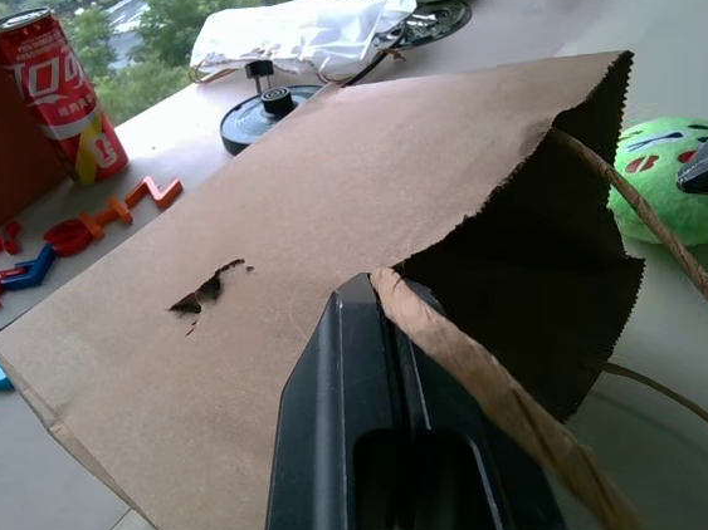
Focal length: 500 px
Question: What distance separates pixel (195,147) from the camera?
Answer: Around 46.7 centimetres.

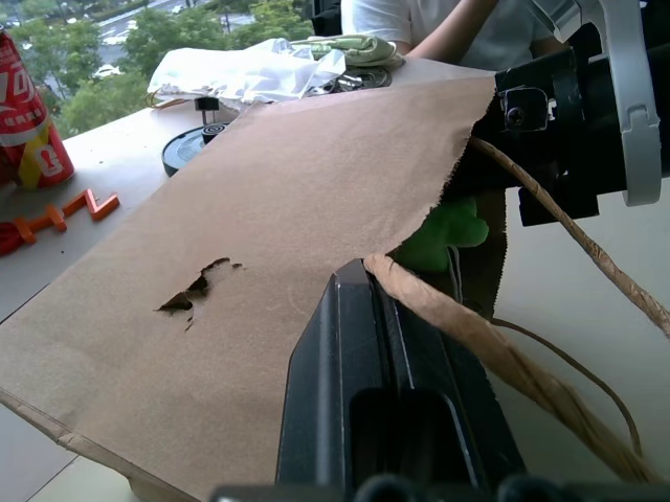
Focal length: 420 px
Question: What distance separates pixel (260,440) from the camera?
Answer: Around 9.1 centimetres.

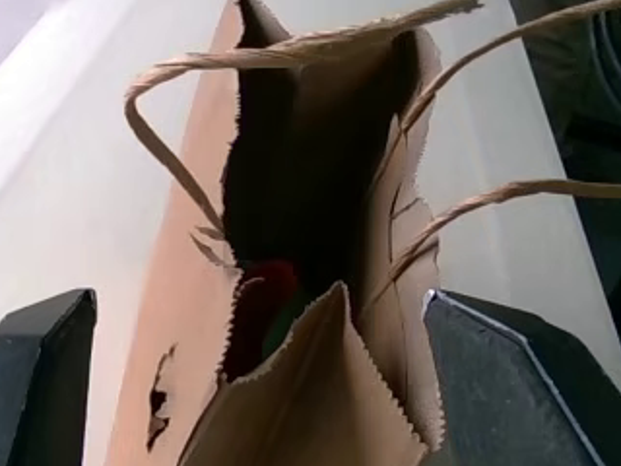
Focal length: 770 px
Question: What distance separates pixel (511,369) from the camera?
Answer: Around 8.1 centimetres.

